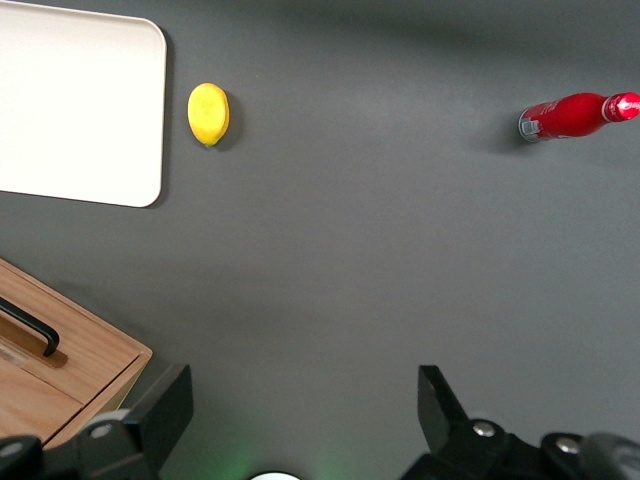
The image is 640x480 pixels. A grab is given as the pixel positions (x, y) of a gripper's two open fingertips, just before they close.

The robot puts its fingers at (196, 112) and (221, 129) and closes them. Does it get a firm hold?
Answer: No

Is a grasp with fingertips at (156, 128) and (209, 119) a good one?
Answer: No

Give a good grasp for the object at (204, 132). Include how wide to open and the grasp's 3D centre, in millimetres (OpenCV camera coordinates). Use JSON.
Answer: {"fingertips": [[185, 116], [240, 118]], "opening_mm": 81, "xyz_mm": [-165, -181, 567]}

